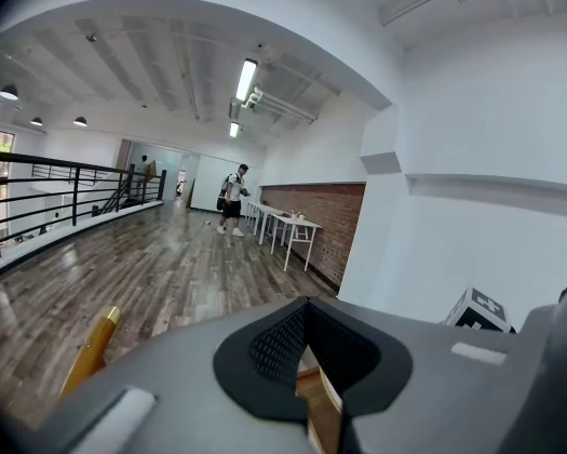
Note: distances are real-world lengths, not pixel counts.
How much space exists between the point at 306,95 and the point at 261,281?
330.0 cm

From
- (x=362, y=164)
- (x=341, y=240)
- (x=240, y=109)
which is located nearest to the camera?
(x=362, y=164)

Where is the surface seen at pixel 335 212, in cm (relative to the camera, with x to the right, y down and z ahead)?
(72.2, -20.4, 218.8)

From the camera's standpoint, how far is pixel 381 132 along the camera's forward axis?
115.5 centimetres

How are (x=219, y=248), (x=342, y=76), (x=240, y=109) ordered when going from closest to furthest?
(x=342, y=76), (x=219, y=248), (x=240, y=109)

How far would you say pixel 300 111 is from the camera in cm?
261.0

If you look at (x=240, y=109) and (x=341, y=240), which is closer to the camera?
(x=341, y=240)

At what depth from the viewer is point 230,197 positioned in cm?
338.9

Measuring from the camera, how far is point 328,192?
2.387 meters

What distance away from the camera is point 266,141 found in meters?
5.410

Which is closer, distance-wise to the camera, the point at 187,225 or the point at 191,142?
the point at 187,225

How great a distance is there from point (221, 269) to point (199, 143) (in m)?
4.885

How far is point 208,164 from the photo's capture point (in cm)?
515.2

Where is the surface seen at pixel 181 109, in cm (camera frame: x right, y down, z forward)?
(-346.9, -377.1, 430.1)

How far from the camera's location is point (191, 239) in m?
2.851

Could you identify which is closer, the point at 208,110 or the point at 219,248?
the point at 219,248

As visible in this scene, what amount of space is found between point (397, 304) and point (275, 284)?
1.347 meters

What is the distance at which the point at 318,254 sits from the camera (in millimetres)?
2421

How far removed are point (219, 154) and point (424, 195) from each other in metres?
5.790

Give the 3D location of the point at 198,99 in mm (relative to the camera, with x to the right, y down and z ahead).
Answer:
(-2516, -3502, 3677)

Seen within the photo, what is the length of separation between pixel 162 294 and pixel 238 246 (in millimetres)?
1771

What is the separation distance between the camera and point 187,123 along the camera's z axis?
4650 millimetres

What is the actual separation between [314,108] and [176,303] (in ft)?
12.716
